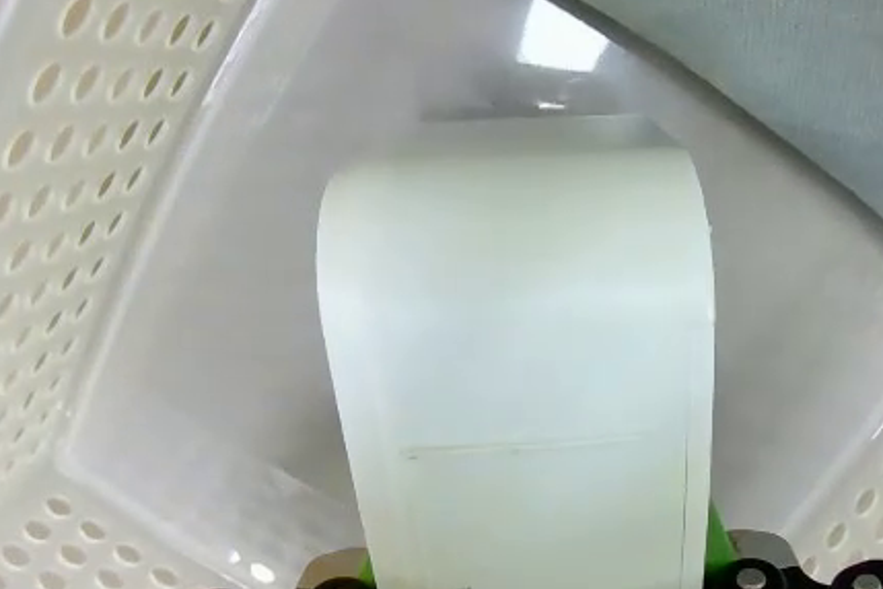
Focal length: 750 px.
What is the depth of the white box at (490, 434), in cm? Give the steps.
Actual size ≈ 4.5 cm
Edge pixels: (345, 439), (711, 427)
Size in the image = √((711 − 345)² + (439 − 427)²) = 366 px
Depth = focal length × actual size ÷ size in the image = 750 × 4.5 ÷ 366 = 9.2 cm
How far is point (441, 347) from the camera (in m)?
0.09
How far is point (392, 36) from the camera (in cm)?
16.2
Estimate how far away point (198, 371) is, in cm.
18.1
